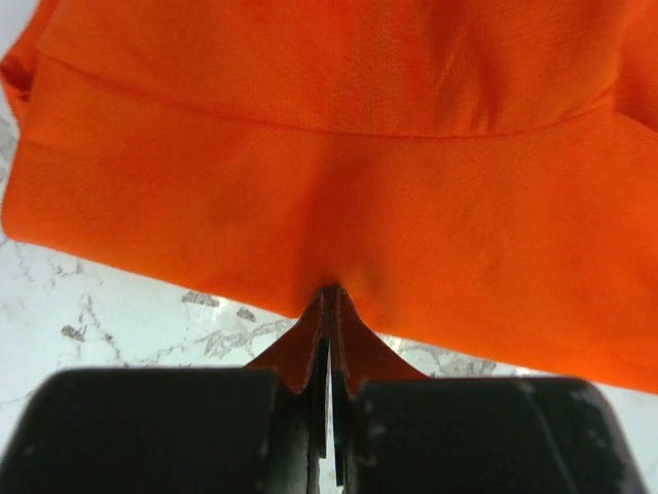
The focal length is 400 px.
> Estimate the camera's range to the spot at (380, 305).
0.155 m.
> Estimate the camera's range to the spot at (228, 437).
0.031 m.
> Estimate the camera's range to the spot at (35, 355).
0.183 m.
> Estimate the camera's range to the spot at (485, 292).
0.154 m.
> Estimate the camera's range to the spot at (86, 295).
0.174 m.
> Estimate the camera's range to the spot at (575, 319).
0.159 m.
